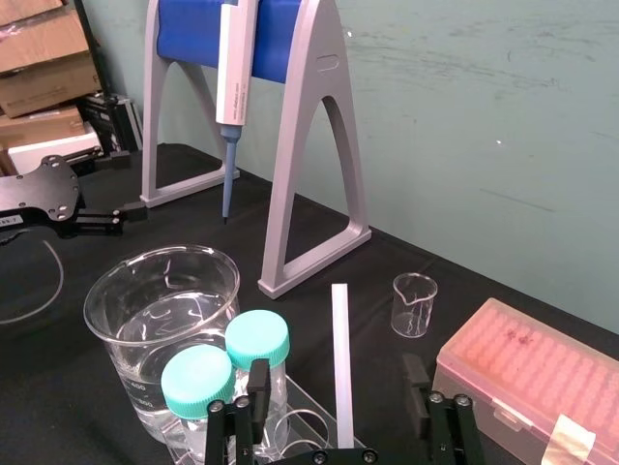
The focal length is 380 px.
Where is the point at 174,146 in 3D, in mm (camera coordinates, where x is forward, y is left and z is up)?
(774, 283, 187)

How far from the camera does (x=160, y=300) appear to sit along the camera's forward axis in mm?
279

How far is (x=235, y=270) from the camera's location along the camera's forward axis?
0.252 metres

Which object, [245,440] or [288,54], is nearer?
[245,440]

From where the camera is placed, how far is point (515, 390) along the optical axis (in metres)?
0.249

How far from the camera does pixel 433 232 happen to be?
2.543ft

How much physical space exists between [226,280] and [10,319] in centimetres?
27.6

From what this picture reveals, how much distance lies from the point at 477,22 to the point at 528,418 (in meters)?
0.546

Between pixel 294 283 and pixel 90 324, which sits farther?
pixel 294 283

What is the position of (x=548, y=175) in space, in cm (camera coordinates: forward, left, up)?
(57.6, -35.9, 9.6)

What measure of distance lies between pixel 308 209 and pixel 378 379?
29.1 cm

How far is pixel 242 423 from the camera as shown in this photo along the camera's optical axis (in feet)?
0.474

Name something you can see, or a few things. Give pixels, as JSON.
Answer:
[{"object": "stirring rod", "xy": [340, 330]}]

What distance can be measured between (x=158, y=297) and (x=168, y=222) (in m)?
0.274

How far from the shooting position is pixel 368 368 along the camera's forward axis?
1.079 feet

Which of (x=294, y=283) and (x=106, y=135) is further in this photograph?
(x=106, y=135)

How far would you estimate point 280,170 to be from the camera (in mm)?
350

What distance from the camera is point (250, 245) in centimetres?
47.9
